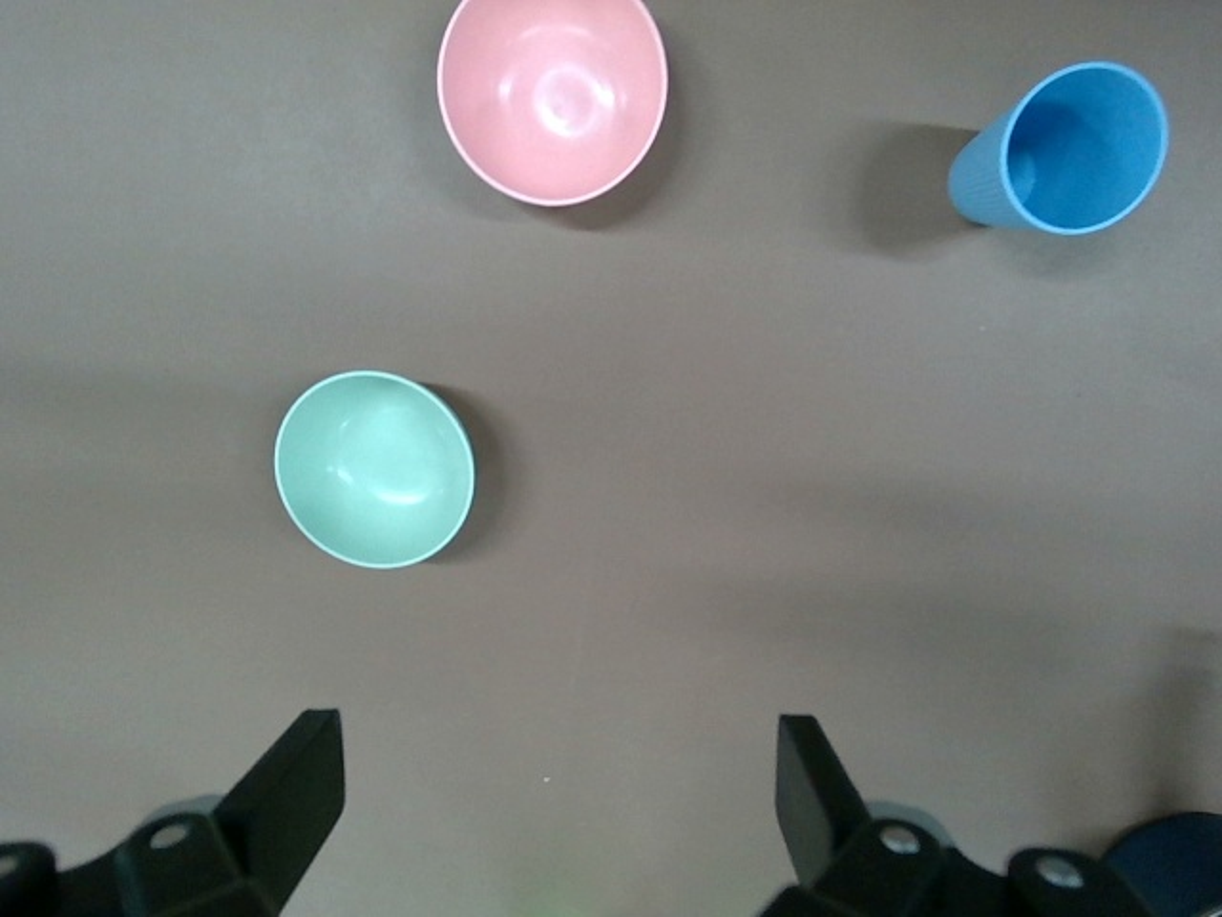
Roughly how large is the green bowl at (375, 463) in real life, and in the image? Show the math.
Real span ~ 13.2 cm
Edges: (275, 469), (474, 469)
Apparent span = 474 - 275 = 199 px
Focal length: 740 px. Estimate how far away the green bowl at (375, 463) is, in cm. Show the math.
Distance from the camera = focal length * real span / apparent span = 740 * 13.2 / 199 = 49.1 cm
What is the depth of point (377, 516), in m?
0.536
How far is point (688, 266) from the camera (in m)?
0.501
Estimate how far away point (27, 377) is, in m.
0.540
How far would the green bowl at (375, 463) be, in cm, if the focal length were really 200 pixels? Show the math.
Distance from the camera = focal length * real span / apparent span = 200 * 13.2 / 199 = 13.3 cm
